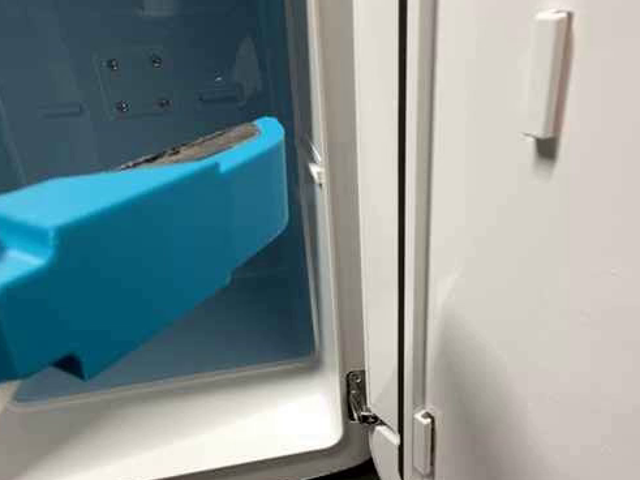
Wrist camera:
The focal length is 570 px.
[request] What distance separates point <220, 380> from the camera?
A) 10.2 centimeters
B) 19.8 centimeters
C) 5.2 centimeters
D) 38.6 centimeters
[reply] D) 38.6 centimeters
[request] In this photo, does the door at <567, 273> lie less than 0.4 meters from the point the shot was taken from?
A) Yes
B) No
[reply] A) Yes
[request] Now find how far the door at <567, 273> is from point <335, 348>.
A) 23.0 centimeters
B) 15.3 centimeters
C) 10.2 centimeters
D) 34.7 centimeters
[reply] B) 15.3 centimeters
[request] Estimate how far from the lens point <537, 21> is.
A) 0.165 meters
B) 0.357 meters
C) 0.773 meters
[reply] A) 0.165 meters
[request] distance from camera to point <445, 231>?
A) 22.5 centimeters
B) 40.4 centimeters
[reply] A) 22.5 centimeters
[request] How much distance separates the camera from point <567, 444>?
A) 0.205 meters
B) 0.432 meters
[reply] A) 0.205 meters
